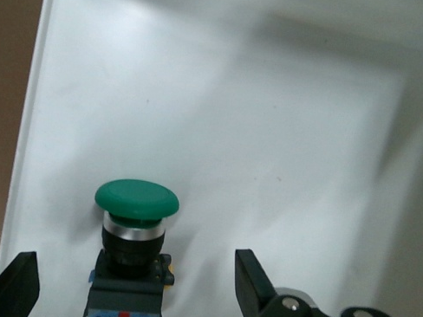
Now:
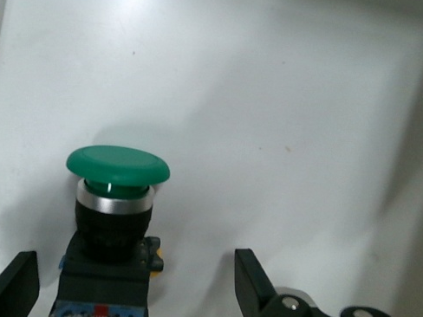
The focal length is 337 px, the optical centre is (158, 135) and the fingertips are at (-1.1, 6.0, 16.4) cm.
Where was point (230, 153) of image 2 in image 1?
[229, 183]
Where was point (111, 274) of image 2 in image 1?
[132, 287]
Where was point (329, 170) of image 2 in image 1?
[315, 196]
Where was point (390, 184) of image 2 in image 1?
[367, 208]
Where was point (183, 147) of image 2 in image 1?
[190, 179]
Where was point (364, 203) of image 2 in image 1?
[345, 225]
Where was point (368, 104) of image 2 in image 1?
[349, 139]
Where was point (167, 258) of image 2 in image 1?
[178, 271]
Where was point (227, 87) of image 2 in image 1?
[226, 128]
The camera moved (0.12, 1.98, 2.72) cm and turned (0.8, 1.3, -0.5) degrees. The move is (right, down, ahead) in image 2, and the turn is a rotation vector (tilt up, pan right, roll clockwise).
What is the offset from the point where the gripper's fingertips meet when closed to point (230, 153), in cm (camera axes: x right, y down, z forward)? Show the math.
Same point in image 1: (229, 183)
Lens distortion: small
With the camera's turn undone = (229, 183) rotated by (-0.8, -1.3, 0.5) degrees = (221, 188)
Shift in y = 188 − 153 = 35 px
Pixels from centre = 188 − 135 = 53 px
Depth = (focal length × move down − pixels from centre × move ahead) ÷ shift = (337 × 1.98 − 53 × 2.72) ÷ 35 = (667.26 − 144.16) ÷ 35 = 523.1 ÷ 35 = 14.9 cm
Right of the camera = (x − centre x) × depth ÷ focal length = (230 − 158) × 14.9 ÷ 337 = 3.2 cm
Down from the camera = (y − centre y) × depth ÷ focal length = (153 − 135) × 14.9 ÷ 337 = 0.8 cm
Offset = (right, down, depth) − fingertips = (3.2, 0.8, 14.9) − (-1.1, 6.0, 16.4) = (4.3, -5.2, -1.5) cm
Between the fingers? no
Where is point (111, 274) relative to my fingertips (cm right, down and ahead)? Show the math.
Same point in image 1: (132, 287)
Lens distortion: small
With the camera's turn undone = (132, 287) rotated by (-0.8, -1.3, 0.5) degrees = (123, 293)
Shift in y = 293 − 274 = 19 px
Pixels from centre = 293 − 135 = 158 px
Depth = (focal length × move down − pixels from centre × move ahead) ÷ shift = (337 × 1.98 − 158 × 2.72) ÷ 19 = (667.26 − 429.76) ÷ 19 = 237.5 ÷ 19 = 12.5 cm
Right of the camera = (x − centre x) × depth ÷ focal length = (111 − 158) × 12.5 ÷ 337 = -1.7 cm
Down from the camera = (y − centre y) × depth ÷ focal length = (274 − 135) × 12.5 ÷ 337 = 5.2 cm
Offset = (right, down, depth) − fingertips = (-1.7, 5.2, 12.5) − (-1.1, 6.0, 16.4) = (-0.6, -0.8, -3.9) cm
Between the fingers? maybe
